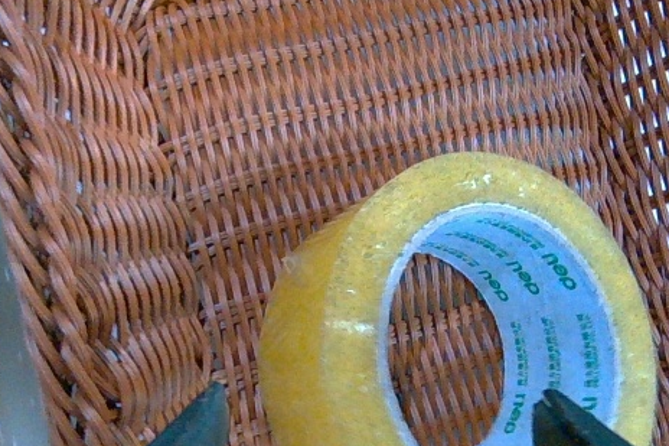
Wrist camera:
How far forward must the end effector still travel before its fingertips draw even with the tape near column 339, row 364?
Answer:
3.5 cm in the pointing direction.
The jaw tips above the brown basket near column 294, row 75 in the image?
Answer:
No.
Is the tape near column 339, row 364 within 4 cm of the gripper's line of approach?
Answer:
yes
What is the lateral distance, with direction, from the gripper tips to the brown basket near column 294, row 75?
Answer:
Something like 1.9 cm left.
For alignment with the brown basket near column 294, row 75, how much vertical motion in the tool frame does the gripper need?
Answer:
Moving 3.0 cm up aligns it.
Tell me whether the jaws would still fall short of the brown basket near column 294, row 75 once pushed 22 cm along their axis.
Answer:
no
